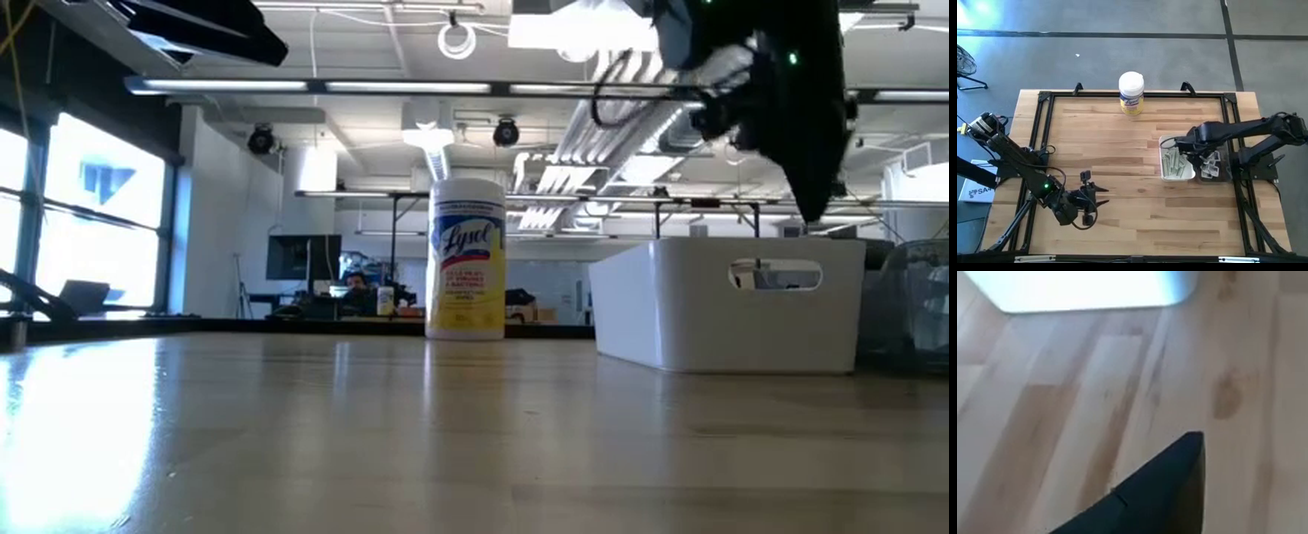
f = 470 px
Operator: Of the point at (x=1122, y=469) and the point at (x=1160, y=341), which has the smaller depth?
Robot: I'd say the point at (x=1122, y=469).
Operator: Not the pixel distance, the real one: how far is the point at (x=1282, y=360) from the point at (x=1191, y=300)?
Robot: Just about 9.8 centimeters.
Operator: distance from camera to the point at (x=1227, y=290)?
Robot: 36.8 centimeters, roughly.
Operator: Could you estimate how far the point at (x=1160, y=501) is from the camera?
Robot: About 7.2 centimeters.
